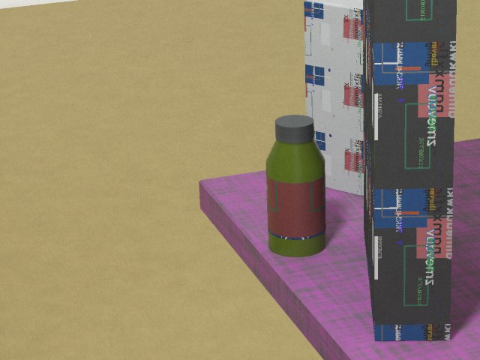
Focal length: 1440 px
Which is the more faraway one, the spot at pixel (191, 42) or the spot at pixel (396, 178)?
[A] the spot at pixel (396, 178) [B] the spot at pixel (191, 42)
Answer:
[B] the spot at pixel (191, 42)
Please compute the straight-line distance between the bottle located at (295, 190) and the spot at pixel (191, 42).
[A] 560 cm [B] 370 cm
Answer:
[B] 370 cm
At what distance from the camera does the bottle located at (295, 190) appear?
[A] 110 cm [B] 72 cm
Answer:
[A] 110 cm
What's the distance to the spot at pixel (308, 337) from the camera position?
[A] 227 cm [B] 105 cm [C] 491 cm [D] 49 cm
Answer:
[B] 105 cm
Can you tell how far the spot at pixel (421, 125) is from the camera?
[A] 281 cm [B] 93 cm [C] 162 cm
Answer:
[B] 93 cm
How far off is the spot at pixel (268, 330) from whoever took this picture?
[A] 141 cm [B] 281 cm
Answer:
[B] 281 cm
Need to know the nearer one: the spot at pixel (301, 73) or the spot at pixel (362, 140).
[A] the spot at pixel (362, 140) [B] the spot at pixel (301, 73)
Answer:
[A] the spot at pixel (362, 140)
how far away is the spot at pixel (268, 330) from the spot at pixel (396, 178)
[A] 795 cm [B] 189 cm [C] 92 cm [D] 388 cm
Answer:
[B] 189 cm
